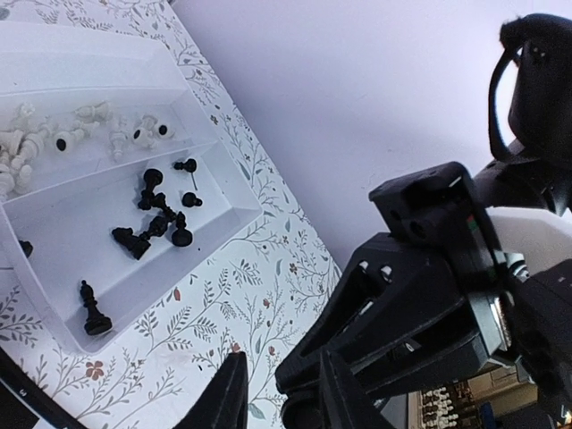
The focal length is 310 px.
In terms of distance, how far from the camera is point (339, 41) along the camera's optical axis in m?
0.479

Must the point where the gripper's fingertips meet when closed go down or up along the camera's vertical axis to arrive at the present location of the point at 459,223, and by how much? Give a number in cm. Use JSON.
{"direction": "up", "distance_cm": 4.7}

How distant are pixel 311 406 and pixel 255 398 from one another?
7.91 inches

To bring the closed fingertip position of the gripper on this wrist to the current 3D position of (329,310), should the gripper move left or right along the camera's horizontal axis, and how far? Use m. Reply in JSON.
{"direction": "right", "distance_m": 0.021}

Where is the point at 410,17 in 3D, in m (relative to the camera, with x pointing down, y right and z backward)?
(-0.335, 0.221, -0.426)

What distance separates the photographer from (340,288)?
0.139 meters

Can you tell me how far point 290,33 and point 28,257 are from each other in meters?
0.529

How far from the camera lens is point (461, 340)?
0.095 meters

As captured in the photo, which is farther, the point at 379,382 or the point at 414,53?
the point at 414,53

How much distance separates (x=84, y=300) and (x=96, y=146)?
13.7 centimetres

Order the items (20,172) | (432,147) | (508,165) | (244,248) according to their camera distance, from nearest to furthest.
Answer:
(508,165)
(20,172)
(244,248)
(432,147)

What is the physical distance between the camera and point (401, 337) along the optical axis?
9.8 centimetres

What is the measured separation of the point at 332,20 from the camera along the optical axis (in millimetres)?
468

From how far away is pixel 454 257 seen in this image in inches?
3.74

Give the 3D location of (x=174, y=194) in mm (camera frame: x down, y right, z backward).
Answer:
(-16, -110, -296)

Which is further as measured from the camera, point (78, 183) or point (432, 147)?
point (432, 147)

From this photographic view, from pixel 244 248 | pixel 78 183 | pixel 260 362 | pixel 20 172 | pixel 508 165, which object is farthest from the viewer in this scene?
pixel 244 248

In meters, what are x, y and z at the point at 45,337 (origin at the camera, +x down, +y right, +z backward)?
(0.079, -0.148, -0.138)

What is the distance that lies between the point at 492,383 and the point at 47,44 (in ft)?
18.101

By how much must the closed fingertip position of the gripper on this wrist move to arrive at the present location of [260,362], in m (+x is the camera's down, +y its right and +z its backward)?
(0.106, -0.024, -0.194)

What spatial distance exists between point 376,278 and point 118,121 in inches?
10.61

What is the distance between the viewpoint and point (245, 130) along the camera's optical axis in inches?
19.91

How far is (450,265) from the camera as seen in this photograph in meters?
0.096

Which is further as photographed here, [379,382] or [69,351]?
[69,351]

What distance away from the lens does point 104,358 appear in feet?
0.543

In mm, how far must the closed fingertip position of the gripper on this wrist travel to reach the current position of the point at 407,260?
58

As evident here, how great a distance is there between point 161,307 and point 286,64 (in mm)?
467
